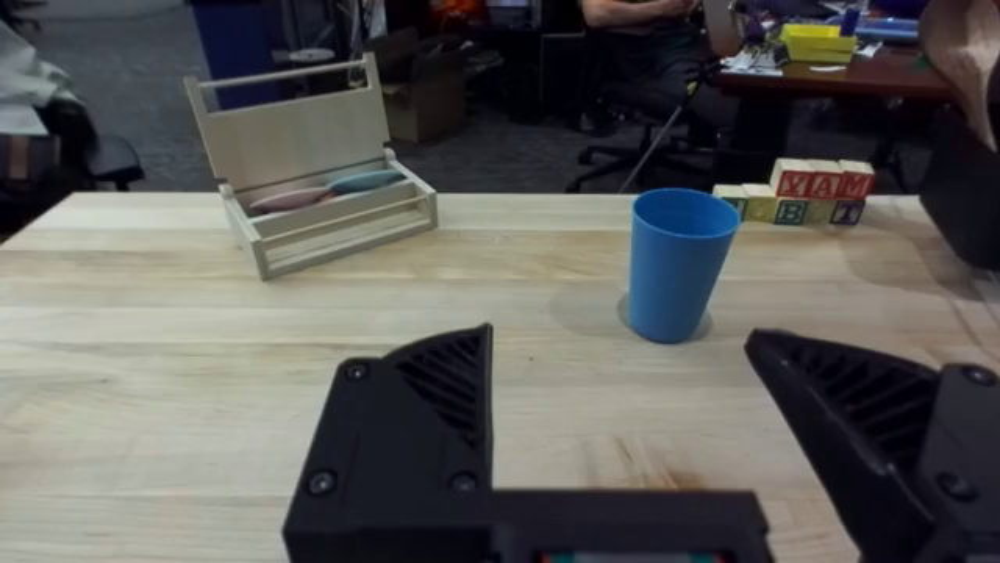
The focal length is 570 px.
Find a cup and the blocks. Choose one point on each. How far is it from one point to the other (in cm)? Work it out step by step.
Cup: pixel (680, 263), depth: about 39.6 cm
Blocks: pixel (803, 188), depth: about 58.7 cm
Gap across the image: about 20.8 cm
Depth gap = 58.7 - 39.6 = 19.1 cm
Total distance = sqrt(gap across the image^2 + depth gap^2) = sqrt(20.8^2 + 19.1^2) = 28.2 cm
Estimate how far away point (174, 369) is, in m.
0.430
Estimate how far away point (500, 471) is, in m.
0.354
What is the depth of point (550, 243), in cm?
57.2
